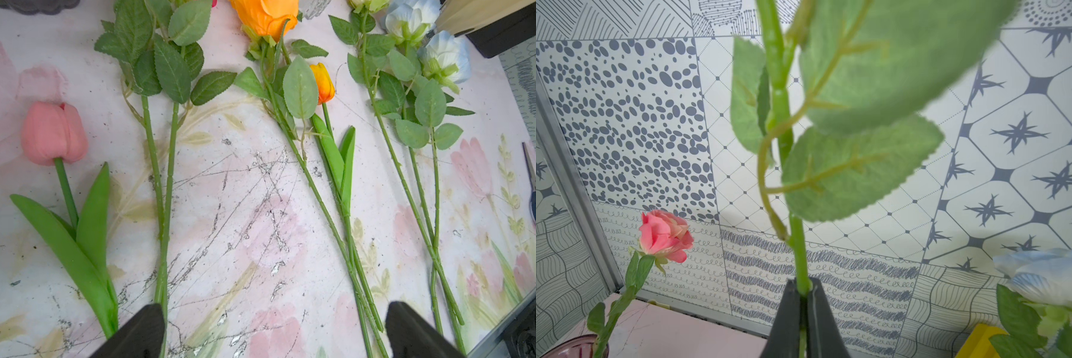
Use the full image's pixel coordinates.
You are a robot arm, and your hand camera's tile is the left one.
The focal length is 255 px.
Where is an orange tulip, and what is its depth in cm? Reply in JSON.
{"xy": [323, 82], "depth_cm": 29.2}
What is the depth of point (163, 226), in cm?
21.1
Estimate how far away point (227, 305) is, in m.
0.23
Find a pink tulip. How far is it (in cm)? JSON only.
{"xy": [52, 134], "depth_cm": 17.5}
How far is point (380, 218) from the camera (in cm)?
32.6
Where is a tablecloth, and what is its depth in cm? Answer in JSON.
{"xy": [250, 208], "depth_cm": 25.7}
